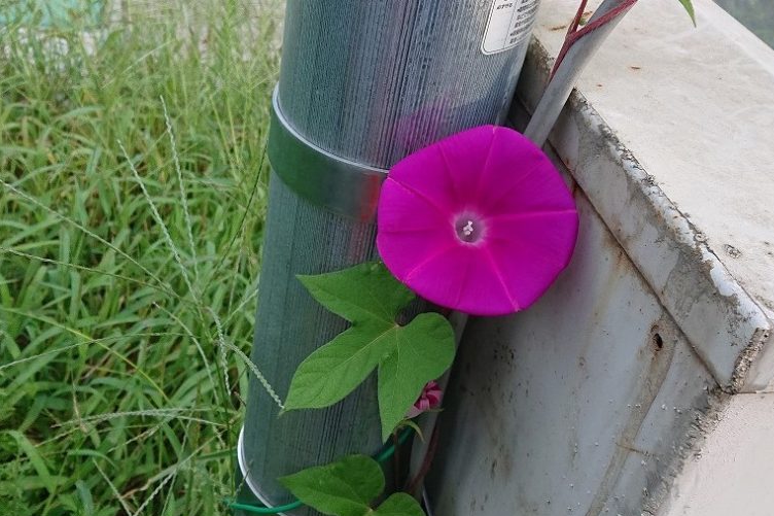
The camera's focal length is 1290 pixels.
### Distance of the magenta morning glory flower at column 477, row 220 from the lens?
~0.49 m

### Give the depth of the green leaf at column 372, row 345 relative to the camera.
~0.50 m

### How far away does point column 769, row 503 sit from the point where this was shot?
~0.45 m

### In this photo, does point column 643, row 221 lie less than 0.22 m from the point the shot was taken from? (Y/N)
N

